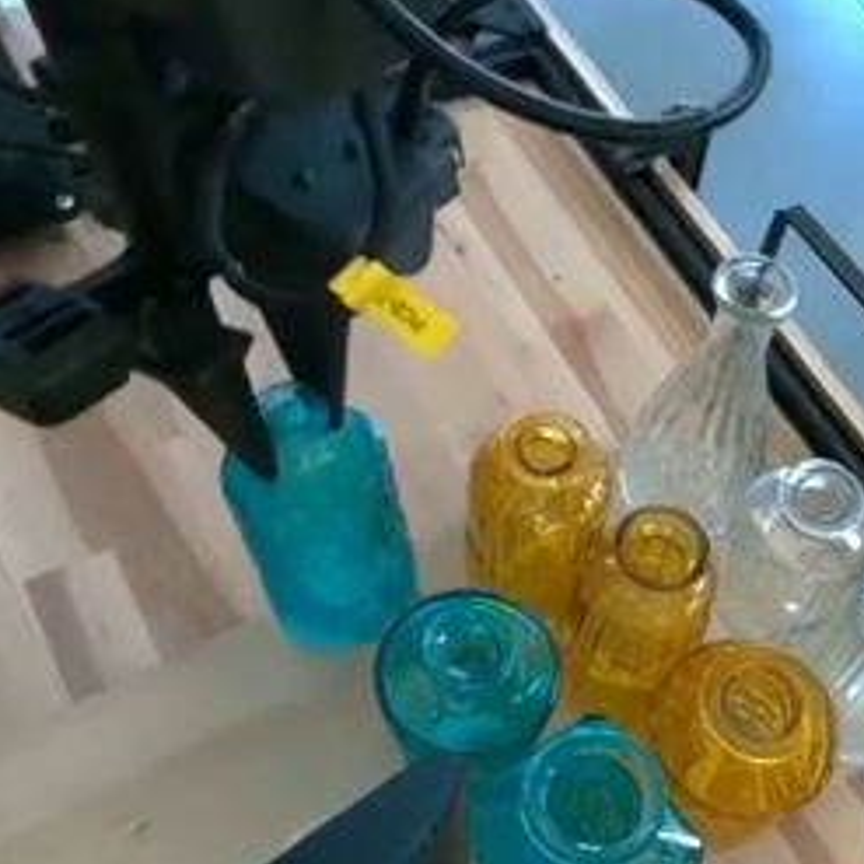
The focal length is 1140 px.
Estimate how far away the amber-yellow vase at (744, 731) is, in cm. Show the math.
Actual span ≈ 6.7 cm
Opposite edges: (702, 648), (785, 813)
Span in pixels = √((785 - 702)² + (813 - 648)²) = 185 px
Distance = focal length · actual span / span in pixels = 1140 · 6.7 / 185 = 41.3 cm
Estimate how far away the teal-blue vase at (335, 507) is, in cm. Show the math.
Actual span ≈ 6.2 cm
Opposite edges: (245, 545), (394, 484)
Span in pixels = √((394 - 245)² + (545 - 484)²) = 161 px
Distance = focal length · actual span / span in pixels = 1140 · 6.2 / 161 = 43.9 cm
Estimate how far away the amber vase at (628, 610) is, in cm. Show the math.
Actual span ≈ 4.8 cm
Opposite edges: (583, 588), (696, 644)
Span in pixels = √((696 - 583)² + (644 - 588)²) = 126 px
Distance = focal length · actual span / span in pixels = 1140 · 4.8 / 126 = 43.4 cm
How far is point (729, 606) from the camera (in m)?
0.49
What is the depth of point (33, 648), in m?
0.54
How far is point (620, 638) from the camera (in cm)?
43.8
